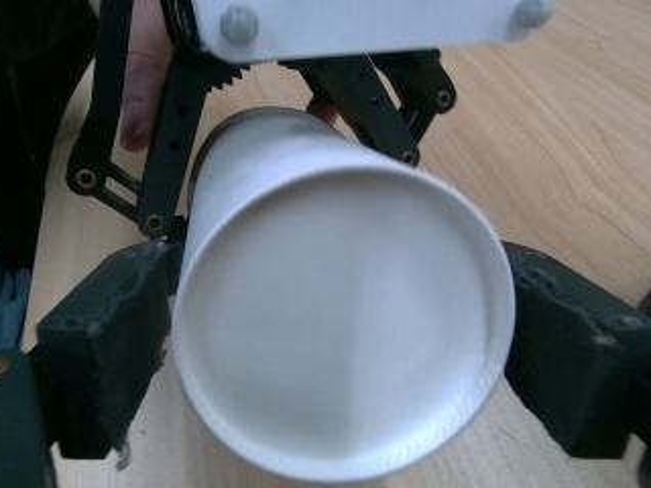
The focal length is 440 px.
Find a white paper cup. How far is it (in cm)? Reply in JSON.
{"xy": [344, 310], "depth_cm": 7.1}
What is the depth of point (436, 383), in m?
0.076
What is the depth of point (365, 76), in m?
0.132
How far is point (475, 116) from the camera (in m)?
0.288
